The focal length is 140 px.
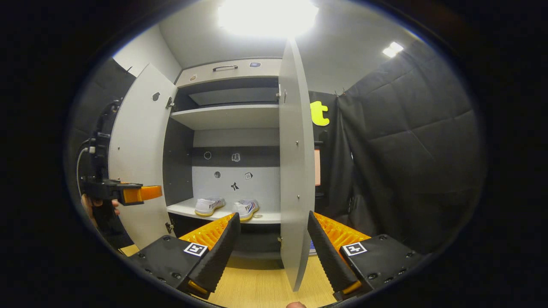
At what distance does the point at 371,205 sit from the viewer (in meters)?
0.75

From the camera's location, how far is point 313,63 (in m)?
1.09

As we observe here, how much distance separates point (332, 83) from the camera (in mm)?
1129

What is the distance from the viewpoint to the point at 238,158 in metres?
0.70

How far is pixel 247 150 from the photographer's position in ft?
2.33

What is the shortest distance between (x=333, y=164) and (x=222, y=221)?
1.09 m

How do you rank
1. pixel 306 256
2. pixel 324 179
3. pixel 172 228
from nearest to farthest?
pixel 306 256
pixel 172 228
pixel 324 179

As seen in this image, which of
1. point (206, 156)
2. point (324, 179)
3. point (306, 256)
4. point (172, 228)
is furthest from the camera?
point (324, 179)

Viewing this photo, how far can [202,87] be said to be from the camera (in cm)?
47.4

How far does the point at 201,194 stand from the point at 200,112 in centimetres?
49.9

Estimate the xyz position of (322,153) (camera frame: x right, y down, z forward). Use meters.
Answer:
(0.391, -0.037, 1.081)

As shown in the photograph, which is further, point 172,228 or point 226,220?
point 172,228

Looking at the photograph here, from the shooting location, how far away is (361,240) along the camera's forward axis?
0.237 ft

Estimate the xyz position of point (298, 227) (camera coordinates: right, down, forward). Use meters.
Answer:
(0.037, 0.125, 0.184)

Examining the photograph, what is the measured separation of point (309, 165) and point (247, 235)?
60.7 centimetres

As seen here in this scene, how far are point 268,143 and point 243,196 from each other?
34.1 centimetres

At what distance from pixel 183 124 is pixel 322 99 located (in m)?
1.19

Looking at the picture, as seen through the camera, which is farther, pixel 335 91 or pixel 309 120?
pixel 335 91

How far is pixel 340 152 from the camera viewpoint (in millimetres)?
1075

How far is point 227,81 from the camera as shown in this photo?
465 mm

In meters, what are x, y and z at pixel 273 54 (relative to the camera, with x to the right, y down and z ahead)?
(-0.006, -0.578, 0.490)

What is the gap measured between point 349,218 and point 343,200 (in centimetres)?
20.5

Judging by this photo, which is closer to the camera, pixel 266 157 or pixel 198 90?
pixel 198 90
